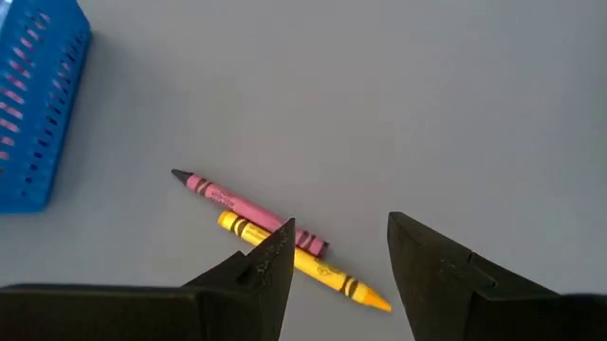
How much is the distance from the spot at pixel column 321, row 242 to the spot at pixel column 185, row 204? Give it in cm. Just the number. 7.5
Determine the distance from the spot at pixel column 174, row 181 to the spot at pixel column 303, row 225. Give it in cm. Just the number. 7.5
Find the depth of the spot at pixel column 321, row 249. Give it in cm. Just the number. 14.9
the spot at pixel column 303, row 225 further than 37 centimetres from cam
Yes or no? no
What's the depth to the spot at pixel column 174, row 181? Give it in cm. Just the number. 16.8
